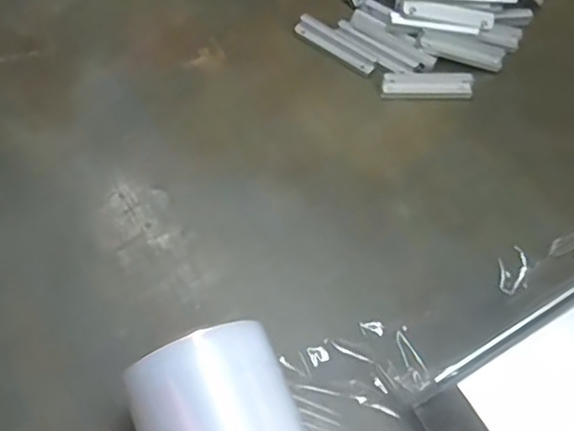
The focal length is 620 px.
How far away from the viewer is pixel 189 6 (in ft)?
2.33

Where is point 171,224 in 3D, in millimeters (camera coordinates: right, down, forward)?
(-110, 8, 593)

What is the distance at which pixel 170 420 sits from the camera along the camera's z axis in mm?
412

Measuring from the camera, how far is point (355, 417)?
0.52m

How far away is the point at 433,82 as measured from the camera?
67.6 cm

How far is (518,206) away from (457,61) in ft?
0.58

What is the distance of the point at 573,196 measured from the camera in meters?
0.63

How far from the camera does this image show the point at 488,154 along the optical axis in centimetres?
65.2

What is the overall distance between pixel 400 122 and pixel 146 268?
30.2 cm

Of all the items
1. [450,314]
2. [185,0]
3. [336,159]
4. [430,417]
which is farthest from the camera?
[185,0]

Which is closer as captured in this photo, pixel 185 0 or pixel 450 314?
pixel 450 314

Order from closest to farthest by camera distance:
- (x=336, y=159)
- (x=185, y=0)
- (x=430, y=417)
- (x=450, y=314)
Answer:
(x=430, y=417) → (x=450, y=314) → (x=336, y=159) → (x=185, y=0)

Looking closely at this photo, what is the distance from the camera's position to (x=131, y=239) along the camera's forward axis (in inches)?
22.92

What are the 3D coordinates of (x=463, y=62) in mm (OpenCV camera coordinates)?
(193, -167, 687)

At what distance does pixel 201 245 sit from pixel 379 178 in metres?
0.19

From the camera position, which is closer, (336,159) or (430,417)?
(430,417)

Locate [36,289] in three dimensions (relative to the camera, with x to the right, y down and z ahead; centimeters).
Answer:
(-22.3, 6.6, 55.3)

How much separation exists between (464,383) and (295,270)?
18.9 cm

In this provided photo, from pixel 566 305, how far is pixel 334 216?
0.722 ft

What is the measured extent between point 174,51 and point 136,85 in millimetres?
58

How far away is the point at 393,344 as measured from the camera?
55.7 centimetres

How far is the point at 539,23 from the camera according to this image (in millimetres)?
763
